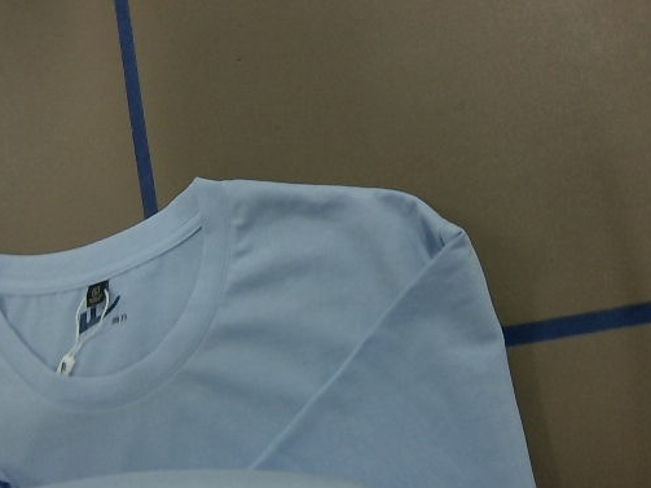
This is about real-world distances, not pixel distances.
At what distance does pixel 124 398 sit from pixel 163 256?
8.6 centimetres

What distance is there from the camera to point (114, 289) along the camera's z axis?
0.370 metres

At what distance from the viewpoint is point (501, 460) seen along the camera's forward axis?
0.293 metres

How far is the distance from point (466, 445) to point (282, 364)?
104mm

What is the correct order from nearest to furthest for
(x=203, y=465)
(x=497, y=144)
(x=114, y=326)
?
(x=497, y=144)
(x=203, y=465)
(x=114, y=326)

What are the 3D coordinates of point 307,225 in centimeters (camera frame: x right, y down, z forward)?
(-1.0, -1.0, 33.5)

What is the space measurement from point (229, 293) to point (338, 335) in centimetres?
6.9

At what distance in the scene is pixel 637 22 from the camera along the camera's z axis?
294 mm

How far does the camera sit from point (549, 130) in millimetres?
303

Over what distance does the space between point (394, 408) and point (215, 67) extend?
8.82 inches

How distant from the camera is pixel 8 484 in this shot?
0.376 metres

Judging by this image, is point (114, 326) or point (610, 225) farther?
point (114, 326)

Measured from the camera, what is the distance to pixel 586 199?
295 millimetres

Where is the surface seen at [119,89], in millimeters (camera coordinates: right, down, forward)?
(-132, -99, 383)

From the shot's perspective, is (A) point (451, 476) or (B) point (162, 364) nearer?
(A) point (451, 476)

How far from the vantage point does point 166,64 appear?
37.4cm

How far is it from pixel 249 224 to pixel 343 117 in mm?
82

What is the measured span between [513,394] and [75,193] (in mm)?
289

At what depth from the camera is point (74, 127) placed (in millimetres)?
391

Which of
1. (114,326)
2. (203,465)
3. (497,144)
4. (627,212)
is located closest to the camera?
(627,212)

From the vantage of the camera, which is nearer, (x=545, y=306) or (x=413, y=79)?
(x=545, y=306)

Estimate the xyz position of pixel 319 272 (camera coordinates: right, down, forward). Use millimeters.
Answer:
(-4, 16, 330)

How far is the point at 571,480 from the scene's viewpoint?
287 mm
